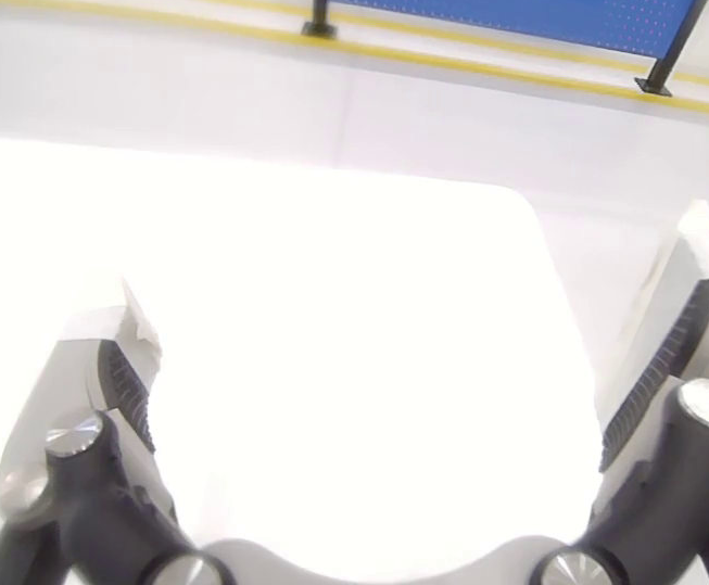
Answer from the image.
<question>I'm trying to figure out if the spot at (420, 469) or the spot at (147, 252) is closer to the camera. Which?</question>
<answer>the spot at (420, 469)</answer>
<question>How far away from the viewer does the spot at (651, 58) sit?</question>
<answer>roughly 192.3 centimeters</answer>
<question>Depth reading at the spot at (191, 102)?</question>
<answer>roughly 158.8 centimeters</answer>
